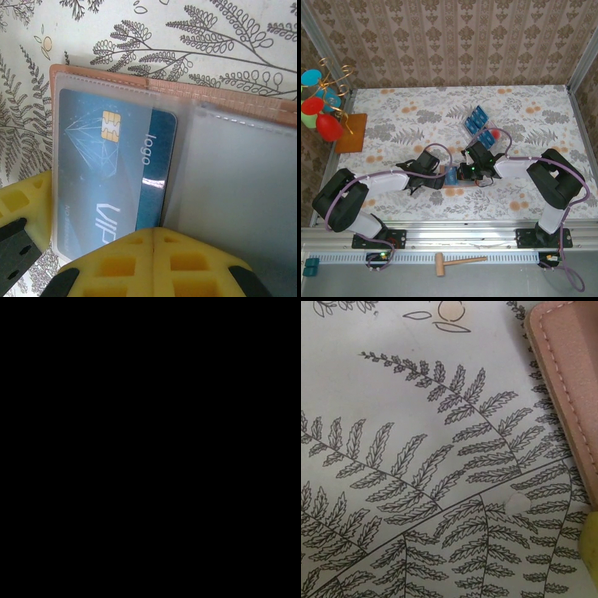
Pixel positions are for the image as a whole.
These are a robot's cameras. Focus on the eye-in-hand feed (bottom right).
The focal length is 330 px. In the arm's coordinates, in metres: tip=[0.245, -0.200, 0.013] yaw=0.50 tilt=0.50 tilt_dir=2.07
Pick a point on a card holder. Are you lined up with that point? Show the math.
Card holder: at (581, 400)
Going straight down, the gripper lands at: (419, 530)
Gap right in the picture ≈ 0.044 m
Gap up in the picture ≈ 0.035 m
Picture right, in the arm's axes = (cos(yaw), sin(yaw)) = (cos(0.50), sin(0.50)) = (0.878, 0.479)
Picture up, in the arm's axes = (-sin(yaw), cos(yaw)) = (-0.479, 0.878)
Move = gap right × picture right + gap up × picture up = 0.044 × (0.878, 0.479) + 0.035 × (-0.479, 0.878) = (0.022, 0.052) m
Target = tip + move = (0.245, -0.200) + (0.022, 0.052) = (0.267, -0.148) m
Length of the move = √(0.022² + 0.052²) = 0.056 m
Lined up (within 0.02 m)? 0.056 ≥ 0.02, so no
